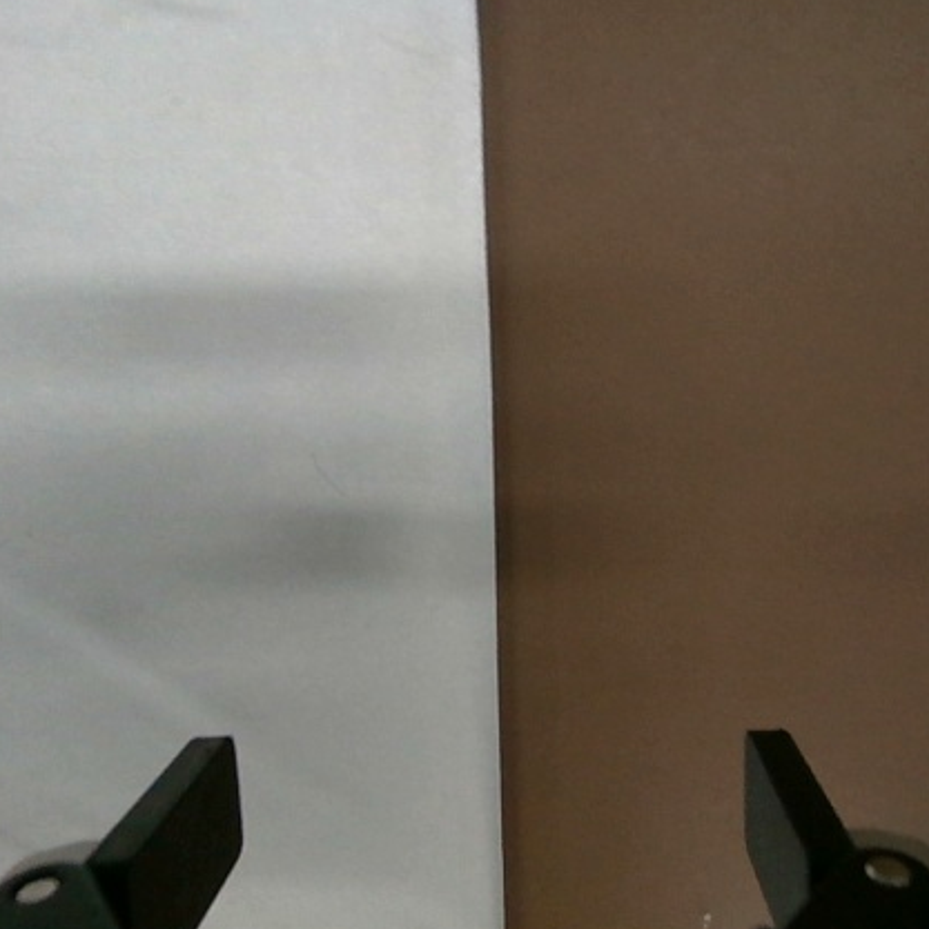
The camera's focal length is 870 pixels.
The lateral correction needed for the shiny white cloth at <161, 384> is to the left.
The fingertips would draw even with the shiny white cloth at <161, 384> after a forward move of 17.7 cm.
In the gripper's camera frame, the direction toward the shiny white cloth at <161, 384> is up.
